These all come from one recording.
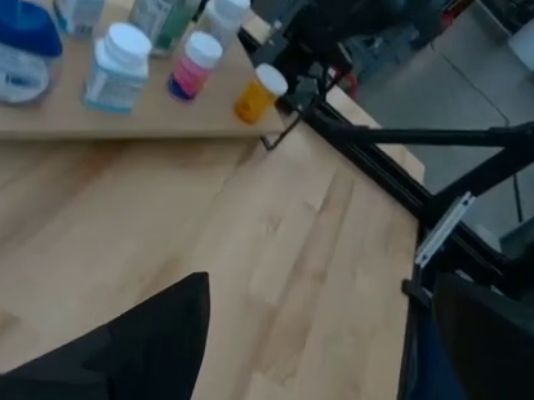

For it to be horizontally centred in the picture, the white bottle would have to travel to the right.
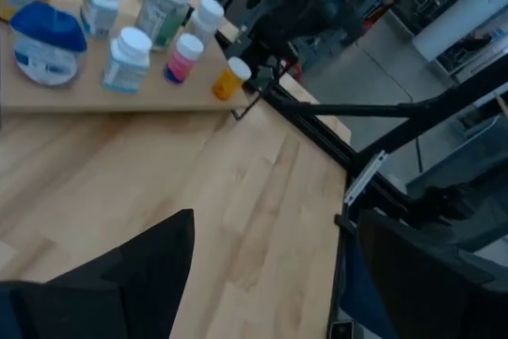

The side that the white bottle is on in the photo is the left.
